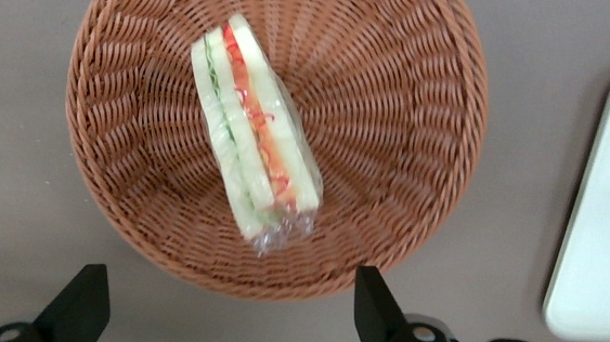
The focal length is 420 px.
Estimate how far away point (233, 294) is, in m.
0.338
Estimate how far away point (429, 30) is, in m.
0.287
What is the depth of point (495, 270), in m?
0.392
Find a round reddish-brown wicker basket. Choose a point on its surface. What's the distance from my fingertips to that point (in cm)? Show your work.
Where the fingertips would meet: at (235, 272), depth: about 16.3 cm
Round reddish-brown wicker basket: at (404, 89), depth: about 32.7 cm
Ahead = object depth - fingertip depth = 32.7 - 16.3 = 16.4 cm
Right of the fingertips: about 12.0 cm
Down from the fingertips: about -9.0 cm
Straight-line distance = sqrt(ahead^2 + right^2 + down^2) = sqrt(16.4^2 + 12.0^2 + (-9.0)^2) = 22.2 cm
